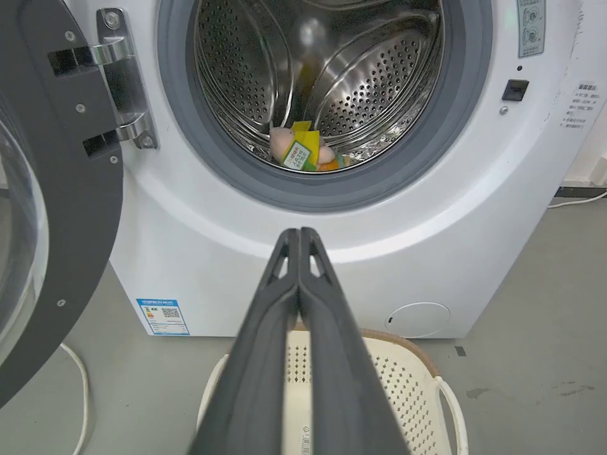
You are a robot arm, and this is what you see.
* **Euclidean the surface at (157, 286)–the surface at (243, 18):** 0.53 metres
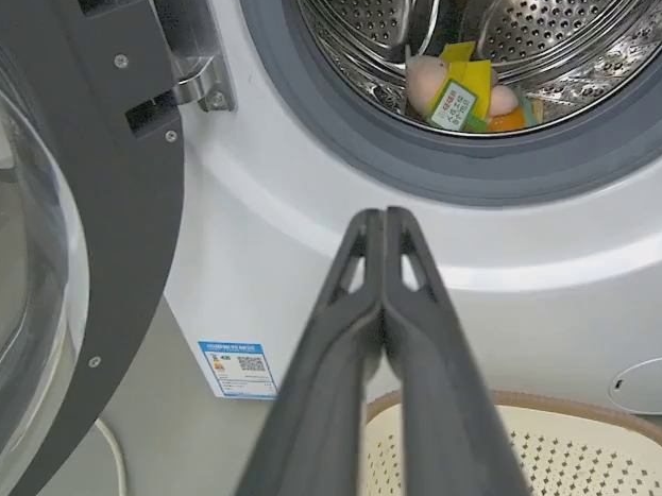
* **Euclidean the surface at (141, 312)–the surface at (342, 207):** 0.17 metres
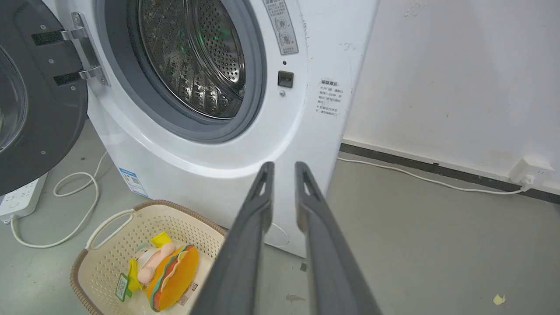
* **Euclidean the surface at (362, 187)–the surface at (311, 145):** 0.55 metres
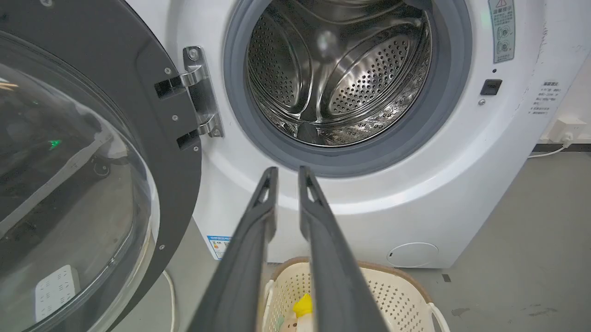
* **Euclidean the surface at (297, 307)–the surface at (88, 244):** 0.38 metres
